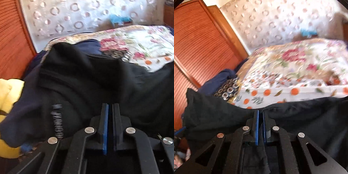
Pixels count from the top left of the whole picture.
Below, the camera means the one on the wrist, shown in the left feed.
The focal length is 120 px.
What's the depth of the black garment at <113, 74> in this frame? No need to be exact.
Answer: About 15 centimeters.
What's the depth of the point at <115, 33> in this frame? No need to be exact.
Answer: About 111 centimeters.
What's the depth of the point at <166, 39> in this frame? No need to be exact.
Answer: About 89 centimeters.
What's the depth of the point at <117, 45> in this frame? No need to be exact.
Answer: About 92 centimeters.
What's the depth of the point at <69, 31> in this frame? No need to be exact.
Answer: About 180 centimeters.
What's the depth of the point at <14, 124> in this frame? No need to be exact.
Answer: About 14 centimeters.
